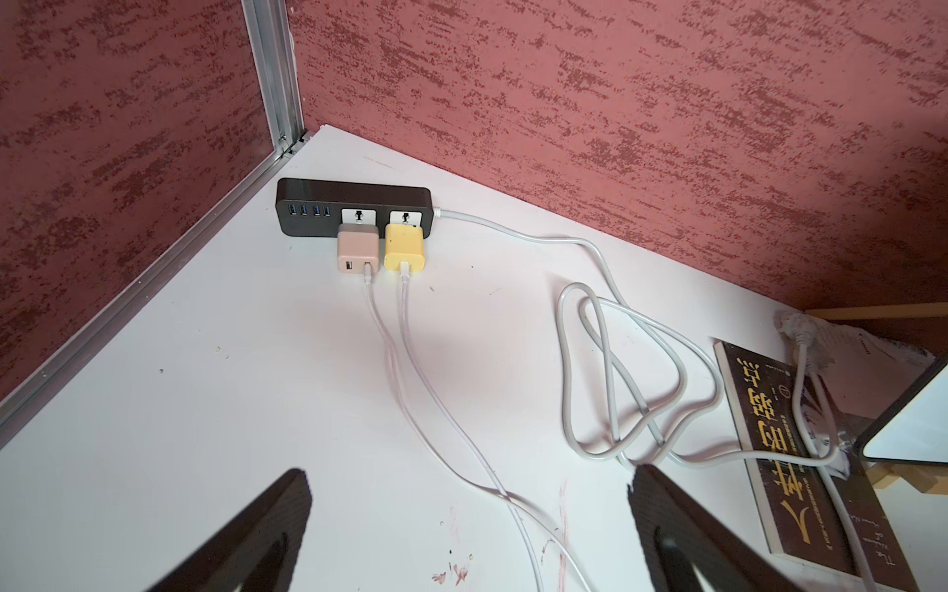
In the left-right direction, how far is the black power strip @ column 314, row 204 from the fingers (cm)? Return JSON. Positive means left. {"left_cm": 15.7}
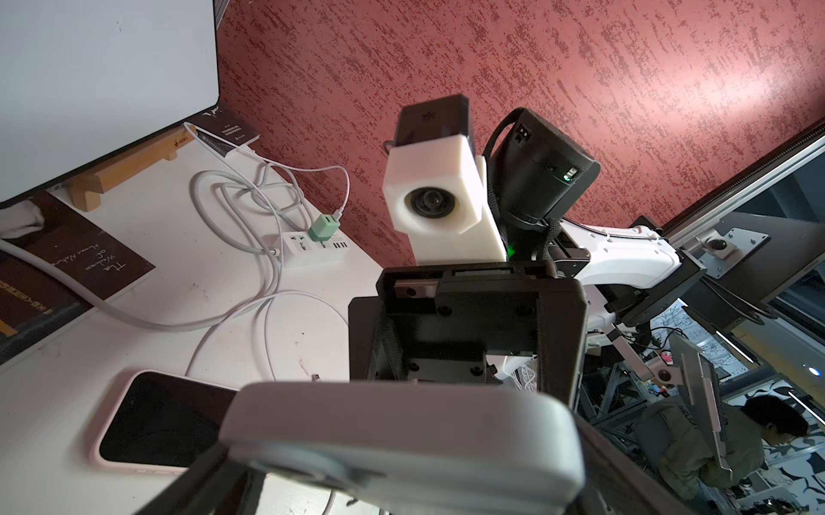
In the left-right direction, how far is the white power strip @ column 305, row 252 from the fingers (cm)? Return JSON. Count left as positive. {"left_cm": 17.9}
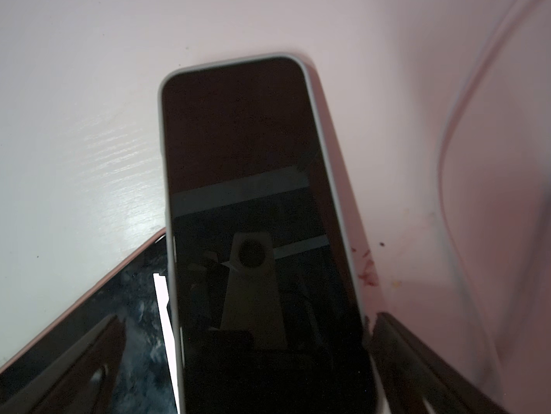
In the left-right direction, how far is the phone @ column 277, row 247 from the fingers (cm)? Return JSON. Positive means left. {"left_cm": -1.5}
